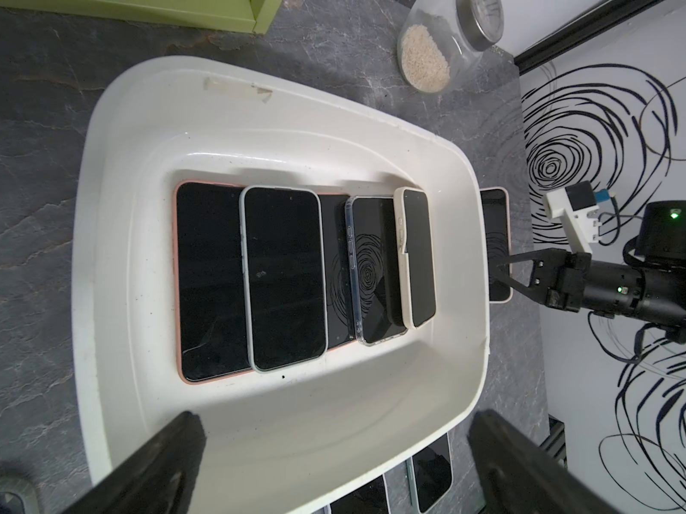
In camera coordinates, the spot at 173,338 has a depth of 8 inches.
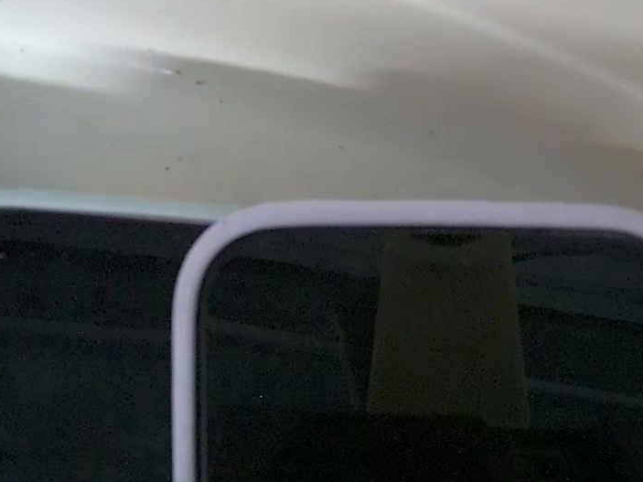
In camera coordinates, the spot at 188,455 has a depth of 4 inches.
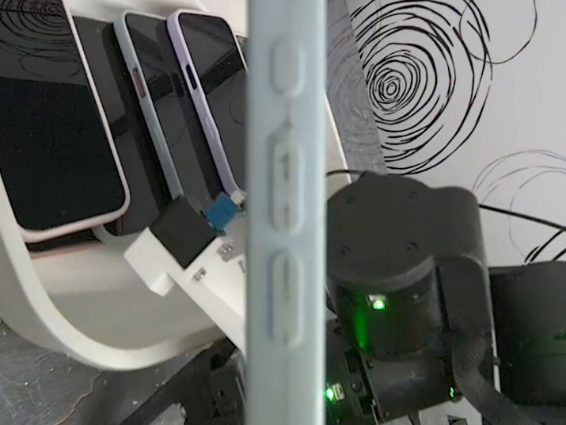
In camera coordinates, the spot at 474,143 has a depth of 33 inches.
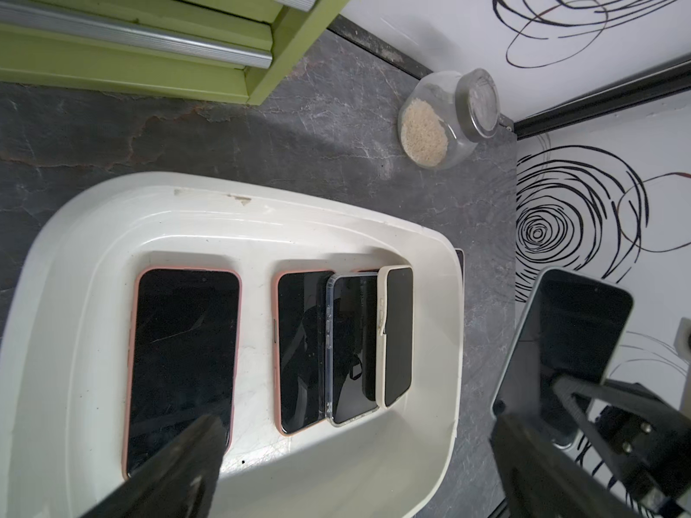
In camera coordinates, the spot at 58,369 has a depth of 7 inches.
